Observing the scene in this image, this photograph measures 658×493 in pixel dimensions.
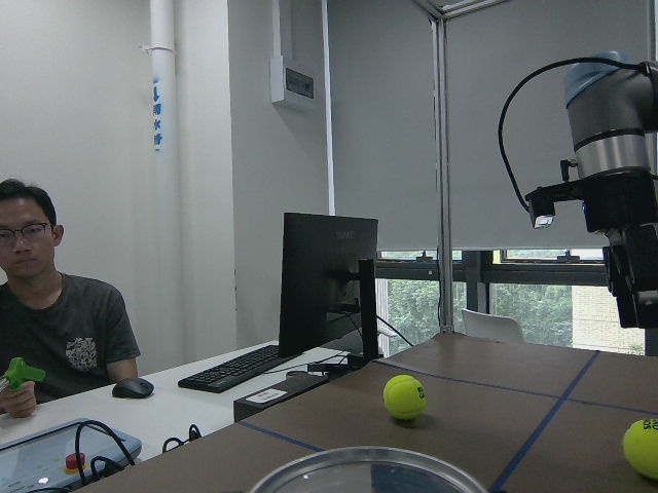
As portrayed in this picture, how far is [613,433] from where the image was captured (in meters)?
0.68

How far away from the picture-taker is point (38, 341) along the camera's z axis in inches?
49.15

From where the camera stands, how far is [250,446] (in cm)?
66.9

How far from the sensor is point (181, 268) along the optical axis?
2577mm

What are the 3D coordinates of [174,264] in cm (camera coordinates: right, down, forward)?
(-82.2, 8.5, 253.7)

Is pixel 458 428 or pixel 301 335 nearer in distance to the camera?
pixel 458 428

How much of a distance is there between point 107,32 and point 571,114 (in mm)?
2519

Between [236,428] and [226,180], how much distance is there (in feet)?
5.96

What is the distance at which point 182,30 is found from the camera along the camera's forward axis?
2515mm

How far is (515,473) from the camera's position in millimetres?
578

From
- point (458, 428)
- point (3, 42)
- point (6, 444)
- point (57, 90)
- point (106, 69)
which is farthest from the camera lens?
point (106, 69)

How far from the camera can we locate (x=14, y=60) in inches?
83.72

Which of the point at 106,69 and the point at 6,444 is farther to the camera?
the point at 106,69

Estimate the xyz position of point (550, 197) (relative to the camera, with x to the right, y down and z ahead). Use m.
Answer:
(0.265, -0.061, 0.570)

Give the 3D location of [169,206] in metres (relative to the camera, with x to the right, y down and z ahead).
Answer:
(-0.842, -0.220, 2.515)

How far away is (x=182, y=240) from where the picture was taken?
2.59 metres

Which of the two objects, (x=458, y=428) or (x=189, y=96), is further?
(x=189, y=96)

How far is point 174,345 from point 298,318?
169.5 cm

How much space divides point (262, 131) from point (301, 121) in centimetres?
33.2

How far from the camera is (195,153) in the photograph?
2.51 meters

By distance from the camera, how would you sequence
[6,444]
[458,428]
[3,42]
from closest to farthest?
[458,428] → [6,444] → [3,42]

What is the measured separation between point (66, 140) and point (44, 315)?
1.35 meters

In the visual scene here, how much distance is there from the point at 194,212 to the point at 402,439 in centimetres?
207.3
